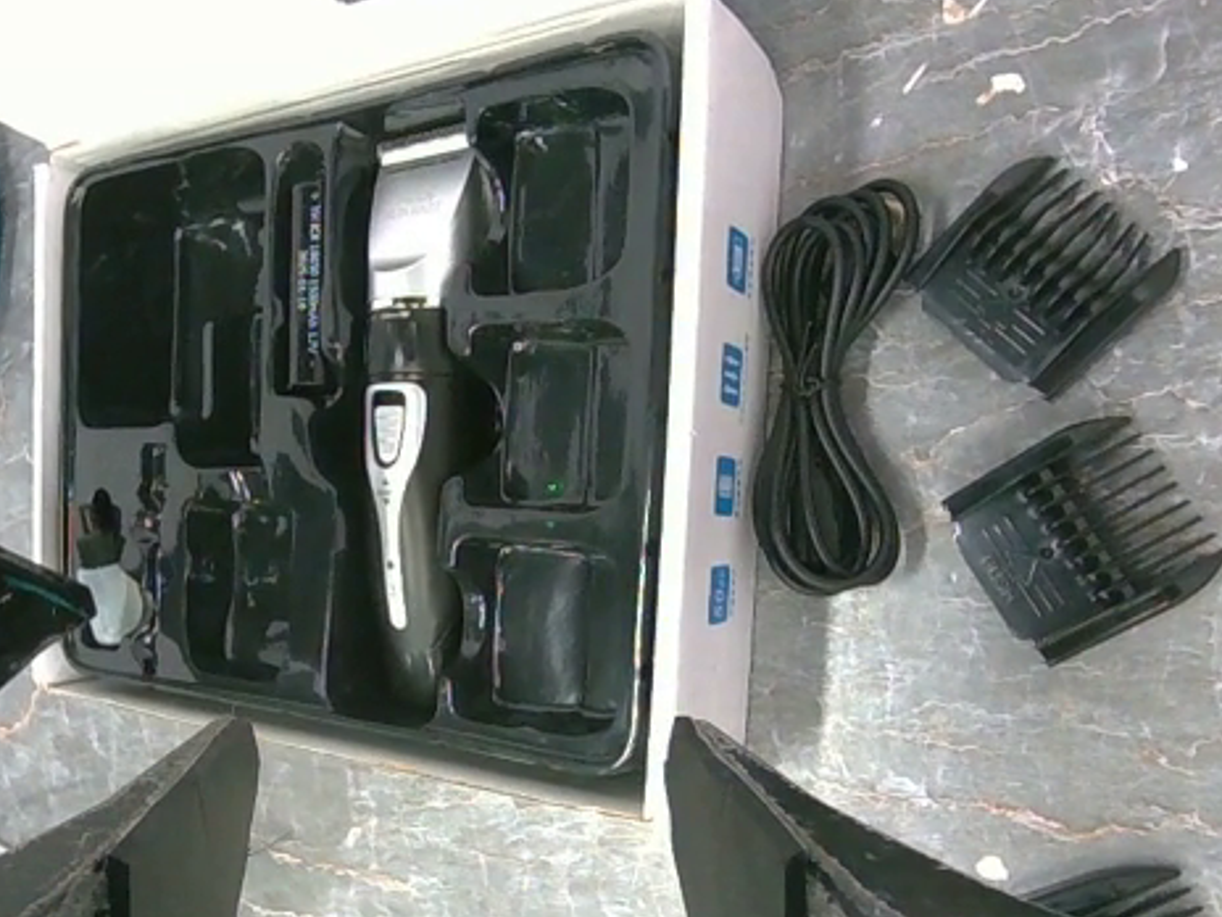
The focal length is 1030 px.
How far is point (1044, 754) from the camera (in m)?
0.26
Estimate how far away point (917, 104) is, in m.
0.27
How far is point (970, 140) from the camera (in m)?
0.27
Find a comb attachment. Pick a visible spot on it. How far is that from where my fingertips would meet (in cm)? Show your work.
Where the fingertips would meet: at (460, 742), depth ≈ 14.9 cm
Comb attachment: at (1038, 277), depth ≈ 25.0 cm
Forward = object depth - fingertip depth = 25.0 - 14.9 = 10.1 cm
Right of the fingertips ≈ 14.0 cm
Down from the fingertips ≈ -9.9 cm
Total distance = √(forward² + right² + down²) = √(10.1² + 14.0² + (-9.9)²) = 19.9 cm
